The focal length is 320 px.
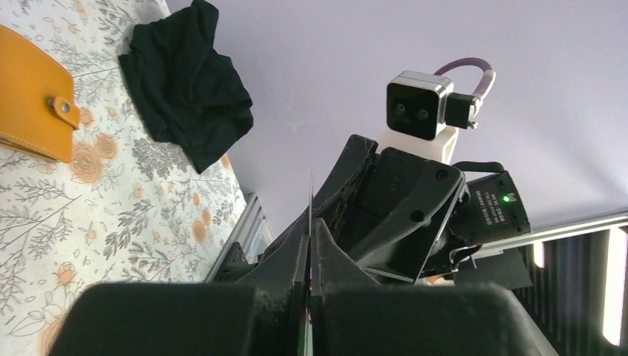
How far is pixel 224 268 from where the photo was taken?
55.9 cm

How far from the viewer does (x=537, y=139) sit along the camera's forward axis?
74.2 cm

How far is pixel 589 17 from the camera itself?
633mm

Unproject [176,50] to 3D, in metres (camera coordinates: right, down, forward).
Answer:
(-0.216, -0.203, 0.492)

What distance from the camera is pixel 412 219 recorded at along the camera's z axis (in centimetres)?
19.5

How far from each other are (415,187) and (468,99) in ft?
0.241

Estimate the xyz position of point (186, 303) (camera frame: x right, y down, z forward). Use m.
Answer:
(-0.013, 0.012, 0.032)

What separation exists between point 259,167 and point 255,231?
15.8 centimetres

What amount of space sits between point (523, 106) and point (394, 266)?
2.274ft

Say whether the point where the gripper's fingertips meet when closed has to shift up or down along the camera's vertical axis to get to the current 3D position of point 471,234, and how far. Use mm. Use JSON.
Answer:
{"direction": "down", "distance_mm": 26}

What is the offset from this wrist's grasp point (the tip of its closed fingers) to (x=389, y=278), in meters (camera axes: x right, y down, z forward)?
(0.051, 0.044, 0.058)

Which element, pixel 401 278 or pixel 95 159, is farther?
pixel 95 159

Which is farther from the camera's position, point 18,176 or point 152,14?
point 152,14

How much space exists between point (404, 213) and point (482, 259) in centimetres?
88.7

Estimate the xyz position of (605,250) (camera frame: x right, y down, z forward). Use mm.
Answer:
(2389, 566, 2594)

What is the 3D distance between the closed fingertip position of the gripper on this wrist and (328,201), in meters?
0.062

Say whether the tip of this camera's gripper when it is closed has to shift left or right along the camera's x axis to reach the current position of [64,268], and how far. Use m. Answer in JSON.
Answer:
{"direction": "left", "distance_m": 0.226}

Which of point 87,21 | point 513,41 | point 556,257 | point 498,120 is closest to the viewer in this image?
point 87,21

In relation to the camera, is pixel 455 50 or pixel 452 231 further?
pixel 455 50

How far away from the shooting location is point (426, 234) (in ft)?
0.674

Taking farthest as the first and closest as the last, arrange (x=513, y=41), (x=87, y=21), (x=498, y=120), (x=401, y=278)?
1. (x=498, y=120)
2. (x=513, y=41)
3. (x=87, y=21)
4. (x=401, y=278)

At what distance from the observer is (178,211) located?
0.484m

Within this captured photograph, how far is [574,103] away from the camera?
0.704 m

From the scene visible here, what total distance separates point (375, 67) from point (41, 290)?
2.159 feet

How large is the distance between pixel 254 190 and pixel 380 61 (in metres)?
0.434

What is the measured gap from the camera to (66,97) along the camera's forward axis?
316 mm

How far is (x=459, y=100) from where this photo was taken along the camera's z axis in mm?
218
